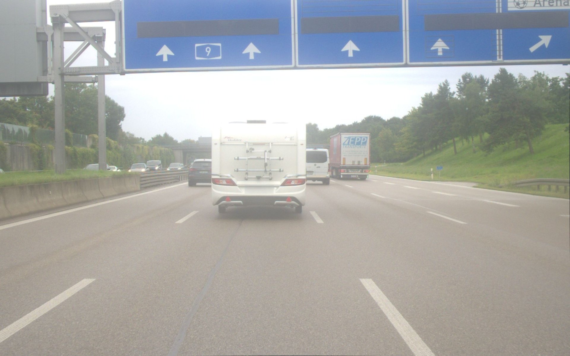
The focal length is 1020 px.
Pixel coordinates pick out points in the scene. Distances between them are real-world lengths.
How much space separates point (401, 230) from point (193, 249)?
6355mm

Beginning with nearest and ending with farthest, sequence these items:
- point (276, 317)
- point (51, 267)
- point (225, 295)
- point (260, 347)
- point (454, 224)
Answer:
1. point (260, 347)
2. point (276, 317)
3. point (225, 295)
4. point (51, 267)
5. point (454, 224)

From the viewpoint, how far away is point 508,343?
27.8 ft

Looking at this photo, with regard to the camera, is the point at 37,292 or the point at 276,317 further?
the point at 37,292

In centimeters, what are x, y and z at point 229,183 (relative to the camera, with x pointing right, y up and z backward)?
(-130, -23, -2490)

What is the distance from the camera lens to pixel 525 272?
14.0m

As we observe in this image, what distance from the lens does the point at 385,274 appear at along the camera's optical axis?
13655 millimetres

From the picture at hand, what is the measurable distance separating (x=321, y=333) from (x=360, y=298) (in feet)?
7.57

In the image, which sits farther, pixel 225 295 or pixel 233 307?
pixel 225 295

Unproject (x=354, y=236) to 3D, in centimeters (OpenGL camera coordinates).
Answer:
(140, -123, -2007)

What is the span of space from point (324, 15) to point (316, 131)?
1673 centimetres

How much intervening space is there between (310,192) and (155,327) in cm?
1563

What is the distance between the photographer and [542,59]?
133 ft

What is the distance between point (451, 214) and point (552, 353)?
2092cm

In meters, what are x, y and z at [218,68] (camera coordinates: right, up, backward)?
(-2.60, 4.27, -41.13)

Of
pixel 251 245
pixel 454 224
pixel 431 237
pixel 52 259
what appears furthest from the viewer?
pixel 454 224

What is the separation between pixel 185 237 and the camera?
65.0ft

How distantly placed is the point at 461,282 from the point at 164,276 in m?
3.86

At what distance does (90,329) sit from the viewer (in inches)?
360

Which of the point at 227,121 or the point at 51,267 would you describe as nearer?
the point at 51,267

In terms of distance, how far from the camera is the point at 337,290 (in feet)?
39.6

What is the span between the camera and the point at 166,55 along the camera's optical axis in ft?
135

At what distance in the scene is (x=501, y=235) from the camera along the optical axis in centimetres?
2101
